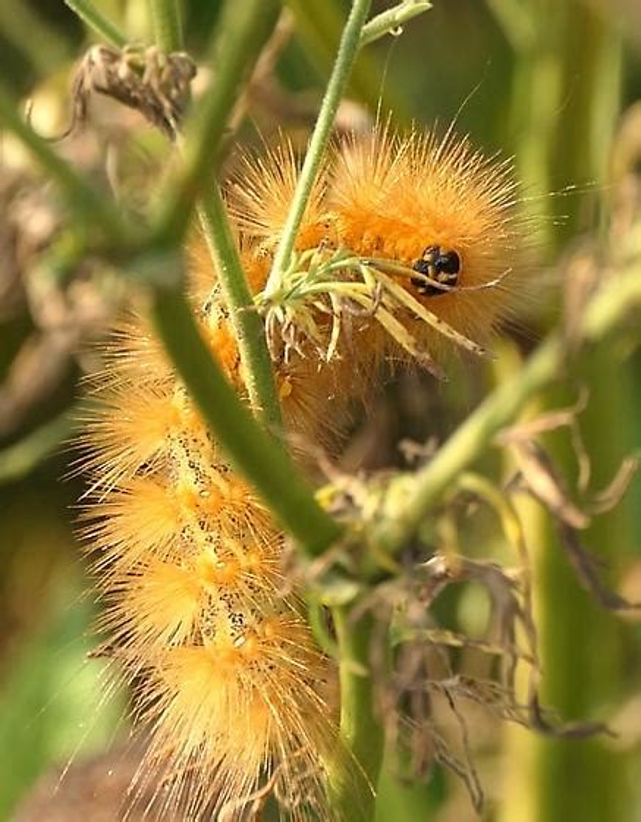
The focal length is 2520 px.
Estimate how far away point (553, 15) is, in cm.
22.7
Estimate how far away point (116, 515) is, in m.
0.186
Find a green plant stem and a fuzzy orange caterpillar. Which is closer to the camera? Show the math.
Green plant stem: pixel (239, 427), depth ≈ 13.4 cm
Fuzzy orange caterpillar: pixel (209, 523), depth ≈ 18.1 cm
Compare the depths: 13.4 < 18.1
Answer: green plant stem
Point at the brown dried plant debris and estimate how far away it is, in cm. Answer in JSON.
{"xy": [135, 84], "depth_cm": 14.3}
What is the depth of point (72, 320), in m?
0.127
